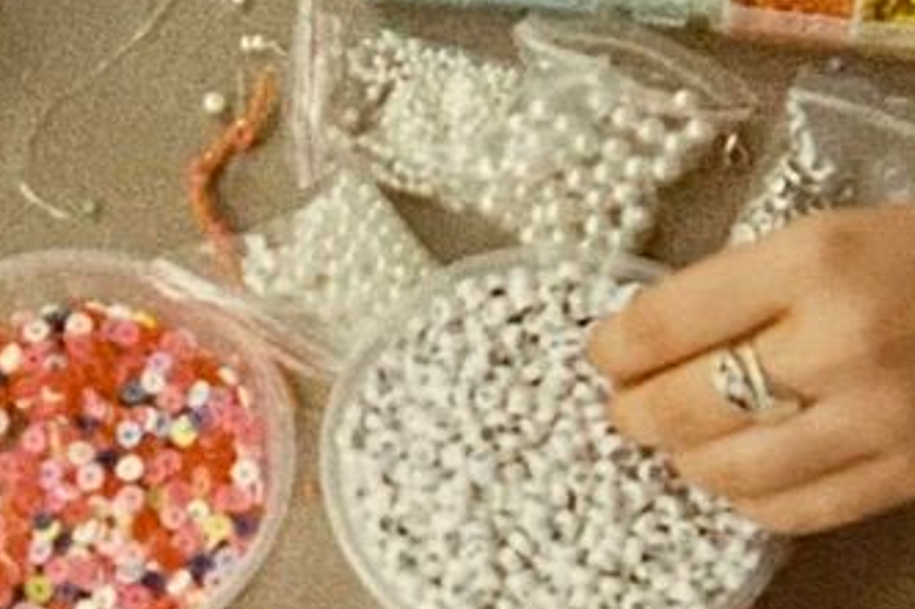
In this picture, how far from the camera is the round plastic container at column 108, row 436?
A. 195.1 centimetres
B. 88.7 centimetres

B

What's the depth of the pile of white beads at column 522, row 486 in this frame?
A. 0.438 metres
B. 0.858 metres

B

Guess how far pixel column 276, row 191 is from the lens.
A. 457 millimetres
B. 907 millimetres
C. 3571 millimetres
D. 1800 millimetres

B

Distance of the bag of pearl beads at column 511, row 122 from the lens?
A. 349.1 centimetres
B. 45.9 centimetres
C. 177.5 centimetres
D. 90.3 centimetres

D

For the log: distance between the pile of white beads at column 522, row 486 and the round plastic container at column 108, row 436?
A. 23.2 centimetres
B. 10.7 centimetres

B

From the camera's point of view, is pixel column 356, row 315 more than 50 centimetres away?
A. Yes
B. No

A

